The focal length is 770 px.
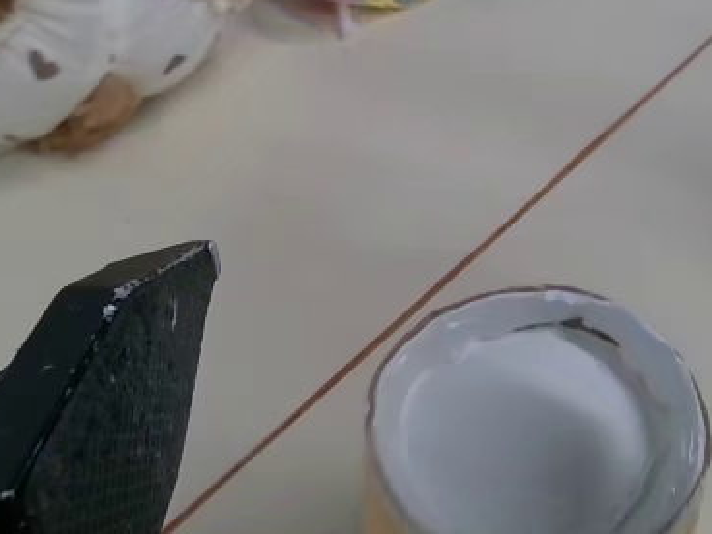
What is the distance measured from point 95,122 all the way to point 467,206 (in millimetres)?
140

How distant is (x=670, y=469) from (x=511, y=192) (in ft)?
0.563

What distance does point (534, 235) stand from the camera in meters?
0.256

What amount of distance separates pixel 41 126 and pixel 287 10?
0.150 m

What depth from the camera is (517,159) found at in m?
0.284

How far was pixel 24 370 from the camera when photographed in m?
0.068

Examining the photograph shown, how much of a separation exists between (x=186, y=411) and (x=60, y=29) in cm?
19.9

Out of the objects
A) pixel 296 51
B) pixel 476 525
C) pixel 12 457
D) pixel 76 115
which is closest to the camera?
pixel 12 457

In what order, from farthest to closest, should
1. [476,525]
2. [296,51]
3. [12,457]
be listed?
[296,51], [476,525], [12,457]

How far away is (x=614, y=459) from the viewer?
111 millimetres

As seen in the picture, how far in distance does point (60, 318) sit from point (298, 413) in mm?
149

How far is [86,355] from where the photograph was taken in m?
0.069

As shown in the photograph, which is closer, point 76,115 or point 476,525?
point 476,525

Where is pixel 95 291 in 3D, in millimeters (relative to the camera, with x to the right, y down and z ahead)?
(-25, 2, 77)

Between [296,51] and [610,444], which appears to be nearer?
[610,444]

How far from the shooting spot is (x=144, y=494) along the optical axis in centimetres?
7.8

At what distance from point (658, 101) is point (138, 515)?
286 mm

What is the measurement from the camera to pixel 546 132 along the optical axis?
294mm

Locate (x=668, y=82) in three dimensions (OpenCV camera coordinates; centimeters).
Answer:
(13.3, -7.9, 31.3)

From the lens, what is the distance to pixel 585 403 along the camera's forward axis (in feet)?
0.383

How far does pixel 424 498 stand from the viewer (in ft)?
0.361

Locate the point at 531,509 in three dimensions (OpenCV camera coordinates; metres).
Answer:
(0.024, 0.034, 0.107)
